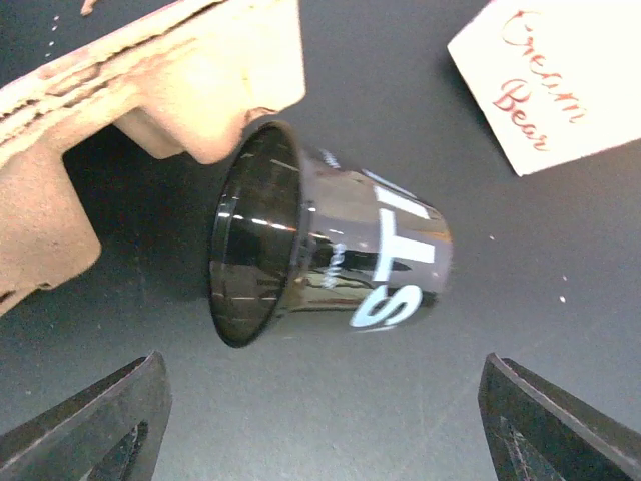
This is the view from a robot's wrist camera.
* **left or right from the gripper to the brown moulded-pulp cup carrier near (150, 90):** left
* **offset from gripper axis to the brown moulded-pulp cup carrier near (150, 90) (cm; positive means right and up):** (-5.5, 6.2)
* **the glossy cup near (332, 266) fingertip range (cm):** 4.3
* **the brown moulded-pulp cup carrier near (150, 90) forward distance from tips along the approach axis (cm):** 5.8
